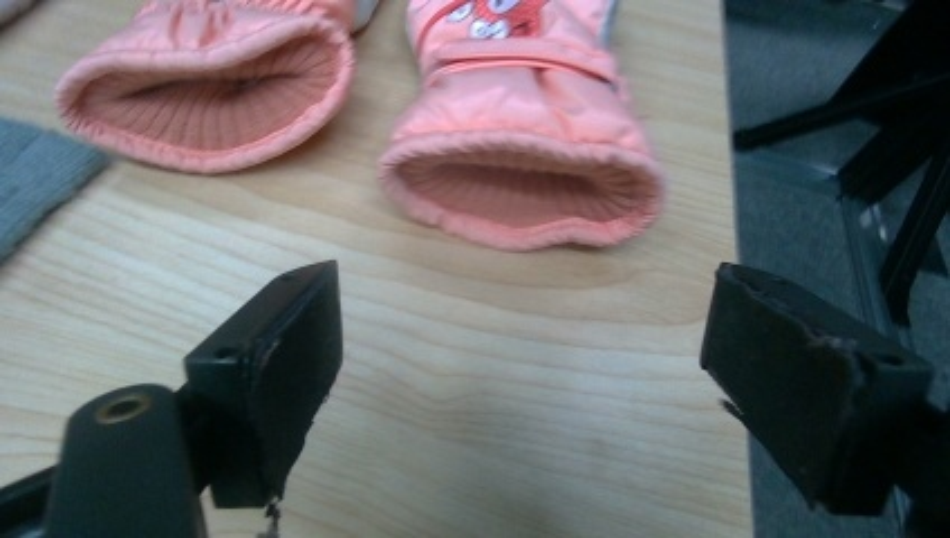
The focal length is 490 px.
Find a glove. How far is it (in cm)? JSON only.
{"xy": [529, 184], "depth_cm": 18.0}
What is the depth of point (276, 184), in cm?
19.3
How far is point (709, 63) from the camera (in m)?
0.280
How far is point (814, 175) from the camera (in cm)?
115.5
